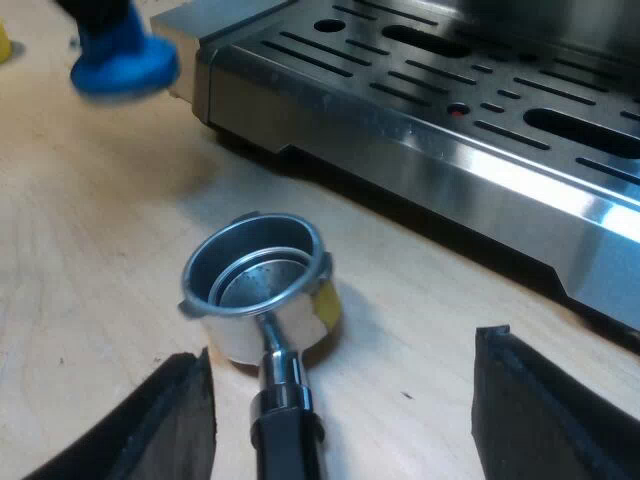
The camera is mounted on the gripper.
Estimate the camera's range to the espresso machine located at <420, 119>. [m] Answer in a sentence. The espresso machine located at <420, 119> sits about 0.286 meters away.
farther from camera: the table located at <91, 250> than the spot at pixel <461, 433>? yep
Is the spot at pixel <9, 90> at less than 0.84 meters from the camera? yep
